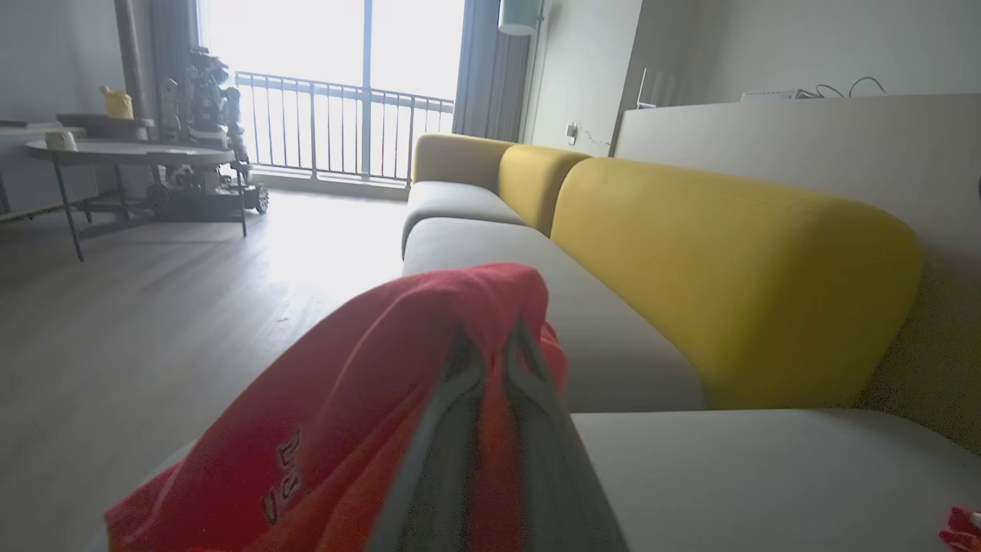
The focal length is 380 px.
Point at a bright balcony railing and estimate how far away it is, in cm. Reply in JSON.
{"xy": [325, 127], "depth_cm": 324.8}
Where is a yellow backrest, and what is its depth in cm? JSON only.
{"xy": [764, 269], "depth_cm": 63.1}
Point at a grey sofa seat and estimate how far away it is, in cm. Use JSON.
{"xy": [631, 374], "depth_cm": 66.6}
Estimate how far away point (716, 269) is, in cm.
72.6
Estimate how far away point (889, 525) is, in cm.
34.2
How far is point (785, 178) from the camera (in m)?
0.920
